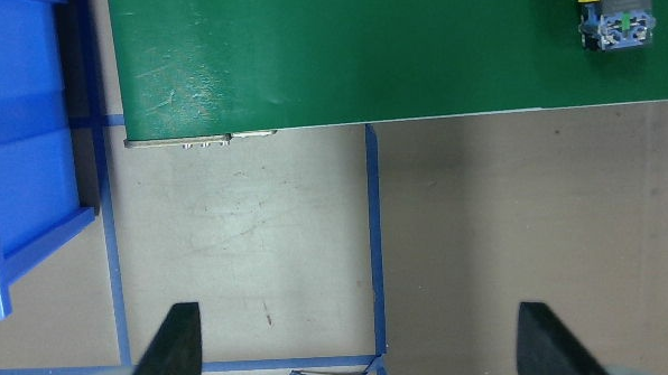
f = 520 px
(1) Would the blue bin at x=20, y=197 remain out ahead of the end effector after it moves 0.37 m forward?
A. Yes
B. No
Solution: B
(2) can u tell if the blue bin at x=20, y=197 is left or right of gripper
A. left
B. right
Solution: A
